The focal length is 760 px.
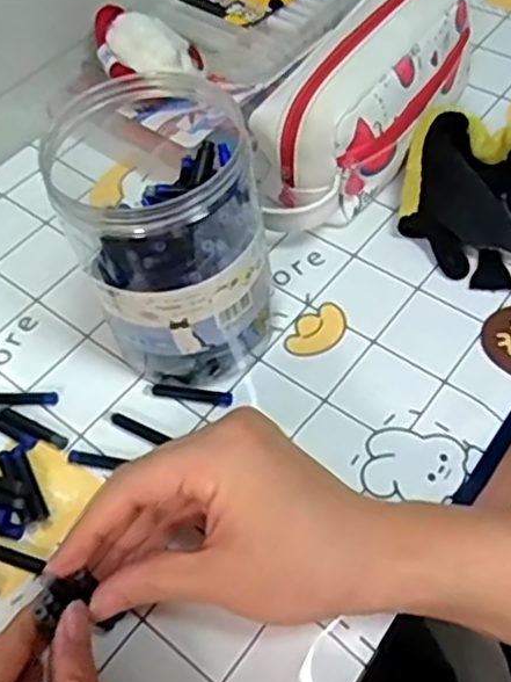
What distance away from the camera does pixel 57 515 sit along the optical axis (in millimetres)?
421

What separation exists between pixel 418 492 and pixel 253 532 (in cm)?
11.4

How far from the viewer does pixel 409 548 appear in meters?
0.329

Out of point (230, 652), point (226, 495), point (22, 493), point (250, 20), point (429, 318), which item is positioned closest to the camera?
point (226, 495)

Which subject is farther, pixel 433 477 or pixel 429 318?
pixel 429 318

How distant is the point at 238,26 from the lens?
580 millimetres

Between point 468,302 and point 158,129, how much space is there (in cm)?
25.3

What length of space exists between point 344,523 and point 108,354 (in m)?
0.206

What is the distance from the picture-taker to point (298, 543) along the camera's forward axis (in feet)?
1.065

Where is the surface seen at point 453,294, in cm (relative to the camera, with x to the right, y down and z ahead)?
(12.4, -2.9, 47.0)

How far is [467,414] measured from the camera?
42.3cm

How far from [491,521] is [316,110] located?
0.249 meters

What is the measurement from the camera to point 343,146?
456mm

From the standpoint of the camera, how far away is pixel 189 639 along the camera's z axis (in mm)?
376

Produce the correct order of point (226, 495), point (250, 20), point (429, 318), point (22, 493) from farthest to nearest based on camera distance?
point (250, 20)
point (429, 318)
point (22, 493)
point (226, 495)

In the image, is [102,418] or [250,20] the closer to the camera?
[102,418]

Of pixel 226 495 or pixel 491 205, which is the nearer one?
pixel 226 495

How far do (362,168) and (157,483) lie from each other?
0.248 m

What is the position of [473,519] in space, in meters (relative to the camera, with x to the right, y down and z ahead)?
(0.099, 0.080, 0.348)

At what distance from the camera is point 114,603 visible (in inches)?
14.03

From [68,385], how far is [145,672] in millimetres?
166

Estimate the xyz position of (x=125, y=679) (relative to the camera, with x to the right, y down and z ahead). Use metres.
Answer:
(-0.058, 0.153, 0.373)

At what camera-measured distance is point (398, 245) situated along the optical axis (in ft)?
1.632
